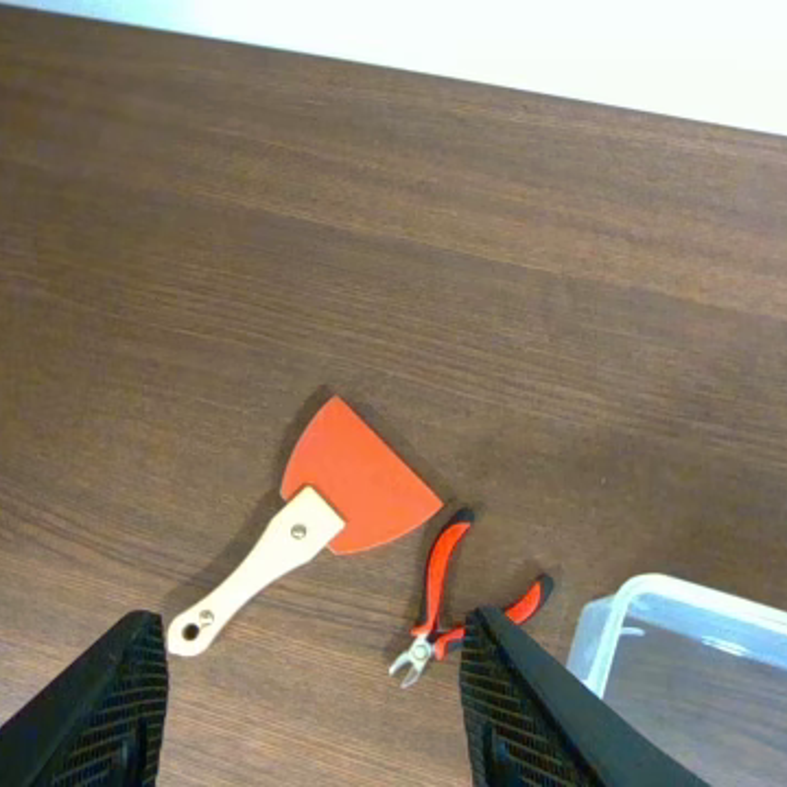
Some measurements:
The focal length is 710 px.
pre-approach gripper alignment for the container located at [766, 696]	Right by 261 millimetres, then down by 266 millimetres.
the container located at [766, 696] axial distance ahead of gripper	222 millimetres.
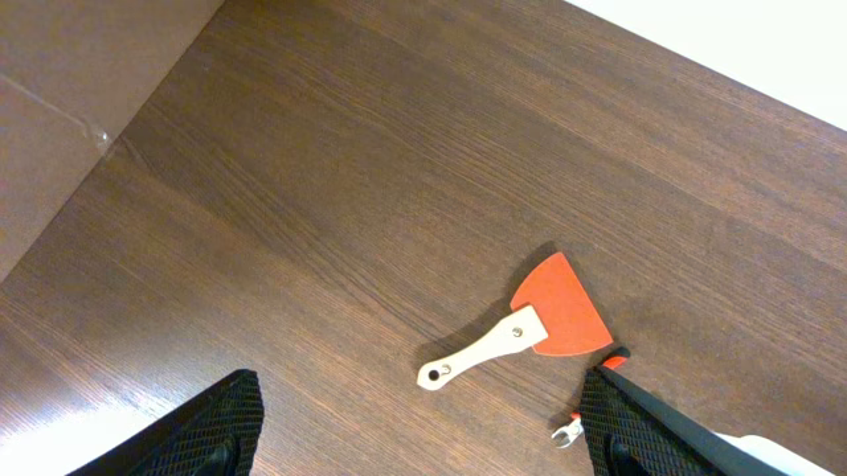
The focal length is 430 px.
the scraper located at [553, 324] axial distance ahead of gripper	265 millimetres.
